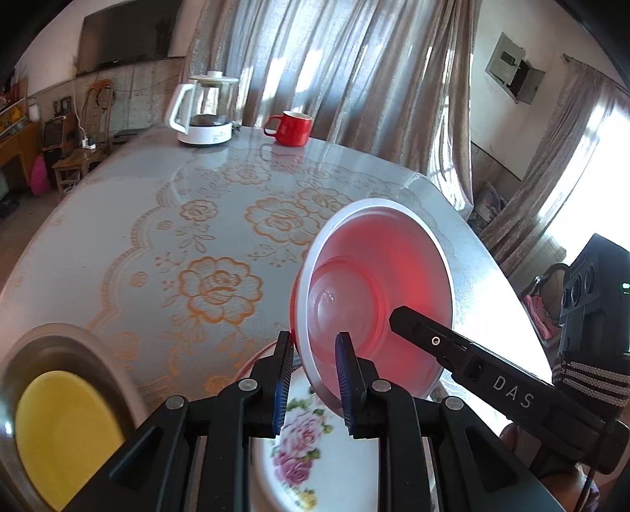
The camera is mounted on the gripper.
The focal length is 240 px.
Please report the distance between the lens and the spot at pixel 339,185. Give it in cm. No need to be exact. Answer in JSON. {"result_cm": 48}
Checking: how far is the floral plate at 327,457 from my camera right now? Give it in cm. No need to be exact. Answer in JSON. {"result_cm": 14}
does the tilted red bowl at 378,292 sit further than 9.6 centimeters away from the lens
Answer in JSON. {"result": true}
